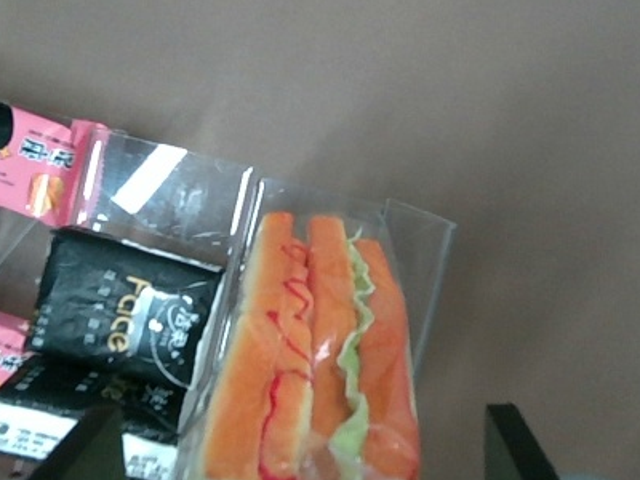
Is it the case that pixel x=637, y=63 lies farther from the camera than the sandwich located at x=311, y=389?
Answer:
Yes
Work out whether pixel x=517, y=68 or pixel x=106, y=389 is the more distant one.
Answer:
pixel x=517, y=68
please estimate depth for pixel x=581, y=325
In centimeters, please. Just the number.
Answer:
38.7
